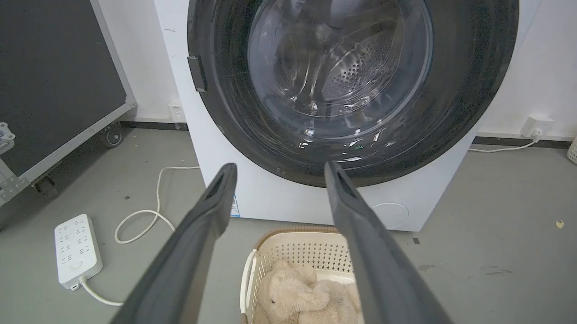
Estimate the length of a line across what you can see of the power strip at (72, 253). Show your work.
Physical span ≈ 11.1 cm
Edges: (56, 257), (97, 247)
Span in pixels = √((97 − 56)² + (257 − 247)²) = 42 px
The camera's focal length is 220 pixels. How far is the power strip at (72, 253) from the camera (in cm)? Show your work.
Depth = focal length × physical span ÷ span in pixels = 220 × 11.1 ÷ 42 = 58.1 cm
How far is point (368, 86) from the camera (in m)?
0.430
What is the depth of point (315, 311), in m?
0.395
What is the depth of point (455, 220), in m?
0.685
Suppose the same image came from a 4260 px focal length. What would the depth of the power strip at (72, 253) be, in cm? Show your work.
Depth = focal length × physical span ÷ span in pixels = 4260 × 11.1 ÷ 42 = 1125.9 cm
